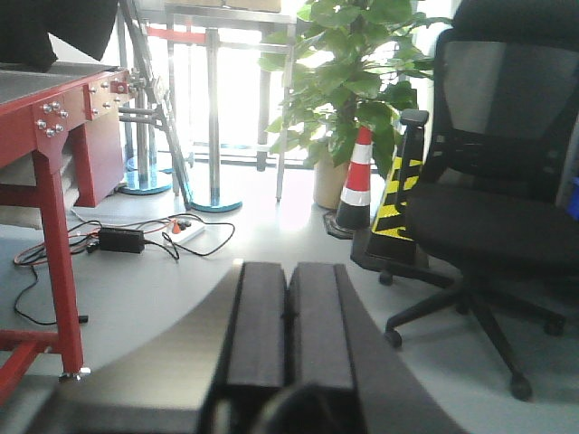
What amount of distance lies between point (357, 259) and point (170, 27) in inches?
50.84

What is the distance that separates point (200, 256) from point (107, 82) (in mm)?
804

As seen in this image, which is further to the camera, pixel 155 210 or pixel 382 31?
pixel 155 210

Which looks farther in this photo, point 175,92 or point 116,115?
point 175,92

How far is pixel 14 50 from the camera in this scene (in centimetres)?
116.3

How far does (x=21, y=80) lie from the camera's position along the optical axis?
1076mm

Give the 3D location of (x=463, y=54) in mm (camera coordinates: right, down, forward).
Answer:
(594, -456, 1458)

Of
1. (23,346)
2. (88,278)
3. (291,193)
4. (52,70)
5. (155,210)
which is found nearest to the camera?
(23,346)

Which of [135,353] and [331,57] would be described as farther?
[331,57]

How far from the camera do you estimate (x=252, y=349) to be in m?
0.081

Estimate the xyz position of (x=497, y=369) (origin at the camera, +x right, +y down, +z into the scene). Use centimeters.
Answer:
(63.5, 51.0, 131.6)

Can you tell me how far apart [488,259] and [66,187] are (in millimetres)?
1087

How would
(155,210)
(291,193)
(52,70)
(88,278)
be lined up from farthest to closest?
(291,193), (155,210), (88,278), (52,70)

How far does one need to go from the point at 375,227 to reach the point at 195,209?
0.890 metres

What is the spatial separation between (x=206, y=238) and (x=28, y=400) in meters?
0.936

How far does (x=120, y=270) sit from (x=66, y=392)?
1.735 metres

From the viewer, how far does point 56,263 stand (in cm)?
106.0

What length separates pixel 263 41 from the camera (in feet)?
6.758

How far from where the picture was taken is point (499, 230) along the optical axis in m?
1.193

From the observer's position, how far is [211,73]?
2.007 meters

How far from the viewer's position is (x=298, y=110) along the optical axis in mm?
1974

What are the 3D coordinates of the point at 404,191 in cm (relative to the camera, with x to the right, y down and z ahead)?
(40.6, -1.4, 145.4)

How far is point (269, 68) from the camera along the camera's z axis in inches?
89.95
